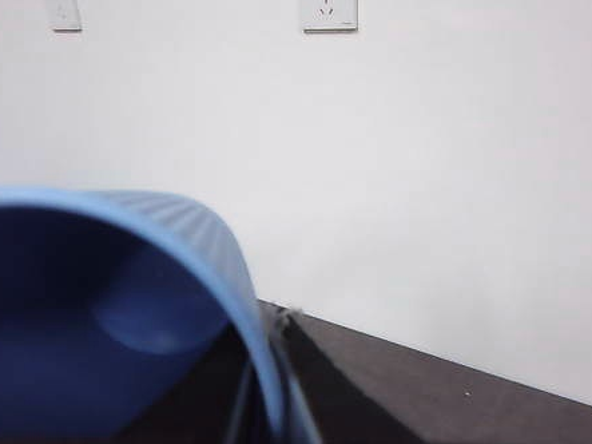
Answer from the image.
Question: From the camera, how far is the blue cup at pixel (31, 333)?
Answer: 161 mm.

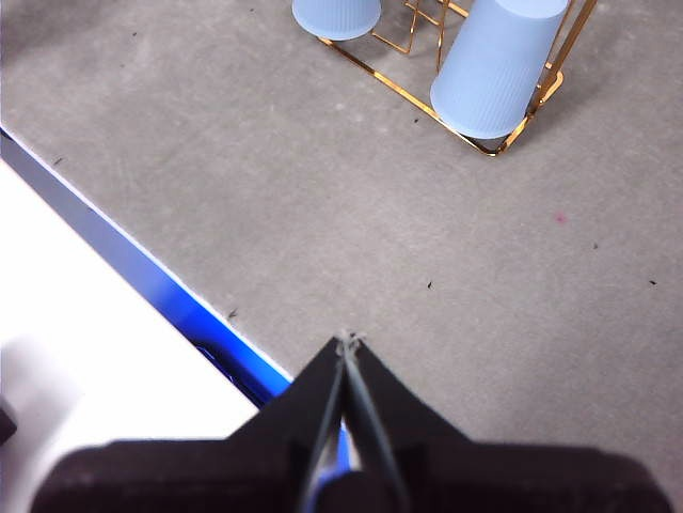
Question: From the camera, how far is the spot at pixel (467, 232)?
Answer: 412 mm.

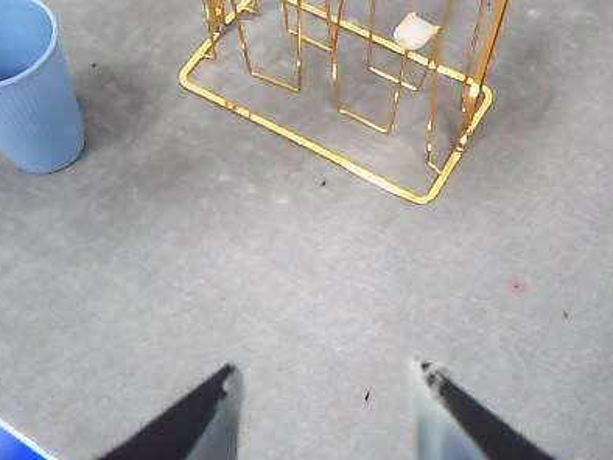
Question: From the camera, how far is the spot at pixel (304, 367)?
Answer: 448 mm.

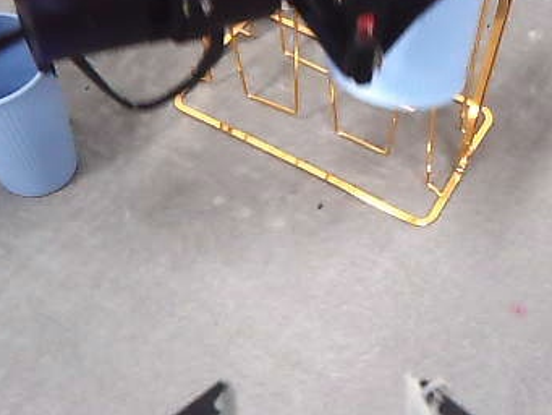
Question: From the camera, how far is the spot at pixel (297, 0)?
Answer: 332 mm.

